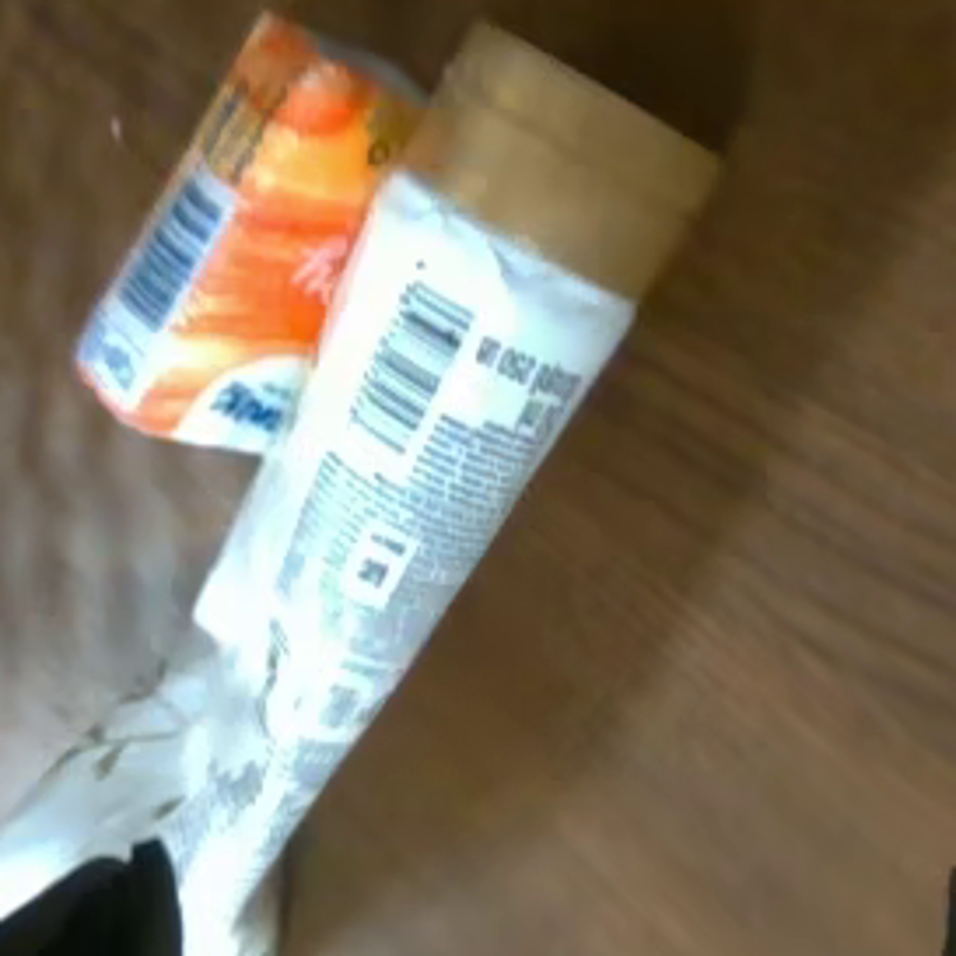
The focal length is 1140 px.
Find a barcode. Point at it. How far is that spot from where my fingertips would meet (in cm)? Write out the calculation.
Where the fingertips would meet: pixel (530, 928), depth ~ 9.5 cm
Barcode: pixel (428, 327), depth ~ 17.9 cm
Ahead = object depth - fingertip depth = 17.9 - 9.5 = 8.4 cm
Right of the fingertips ~ -1.6 cm
Down from the fingertips ~ -6.4 cm
Total distance = sqrt(ahead**2 + right**2 + down**2) = sqrt(8.4**2 + (-1.6)**2 + (-6.4)**2) = 10.7 cm
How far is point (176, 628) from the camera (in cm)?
27.2
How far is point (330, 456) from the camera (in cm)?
18.9
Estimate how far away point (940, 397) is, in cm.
18.4
